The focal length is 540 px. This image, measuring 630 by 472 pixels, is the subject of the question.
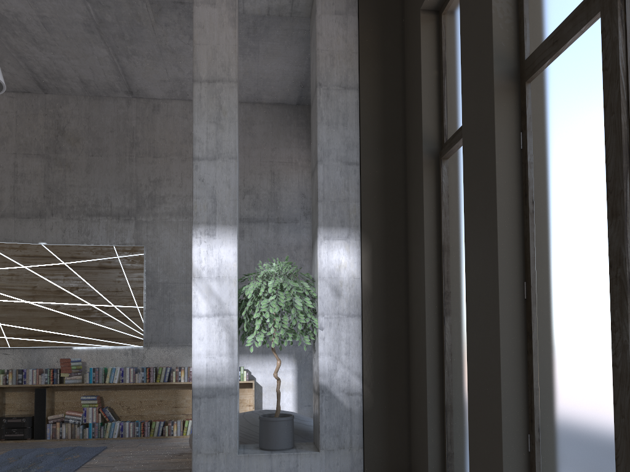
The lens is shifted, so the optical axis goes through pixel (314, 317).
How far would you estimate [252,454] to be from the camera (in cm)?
487

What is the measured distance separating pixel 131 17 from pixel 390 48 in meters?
3.15

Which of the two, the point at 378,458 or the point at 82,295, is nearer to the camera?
the point at 378,458

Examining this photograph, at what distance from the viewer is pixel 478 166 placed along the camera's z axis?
11.5 ft

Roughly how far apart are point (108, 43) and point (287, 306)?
4439 mm

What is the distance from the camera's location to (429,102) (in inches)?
184

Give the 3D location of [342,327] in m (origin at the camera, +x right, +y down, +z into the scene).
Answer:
(0.25, 0.09, 5.01)

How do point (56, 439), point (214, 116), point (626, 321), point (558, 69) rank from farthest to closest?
point (56, 439) → point (214, 116) → point (558, 69) → point (626, 321)

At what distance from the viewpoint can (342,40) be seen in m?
5.14

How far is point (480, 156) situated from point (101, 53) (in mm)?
5705

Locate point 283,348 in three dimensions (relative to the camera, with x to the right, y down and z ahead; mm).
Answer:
(-490, 488, 8338)

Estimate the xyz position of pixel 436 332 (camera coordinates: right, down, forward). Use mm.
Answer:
(1033, 133, 4586)

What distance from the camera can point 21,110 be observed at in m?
8.04

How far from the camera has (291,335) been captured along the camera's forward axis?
194 inches

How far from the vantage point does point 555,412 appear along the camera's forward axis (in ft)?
9.82

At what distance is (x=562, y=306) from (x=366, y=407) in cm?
242

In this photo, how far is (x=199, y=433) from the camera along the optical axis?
15.8 feet

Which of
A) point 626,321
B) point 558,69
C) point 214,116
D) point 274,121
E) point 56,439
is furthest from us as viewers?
point 274,121

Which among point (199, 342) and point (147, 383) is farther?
point (147, 383)

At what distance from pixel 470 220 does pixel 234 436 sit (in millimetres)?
2752

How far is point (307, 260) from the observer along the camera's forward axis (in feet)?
27.7

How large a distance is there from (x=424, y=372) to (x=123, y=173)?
19.3ft

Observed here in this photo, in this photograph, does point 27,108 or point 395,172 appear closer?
point 395,172
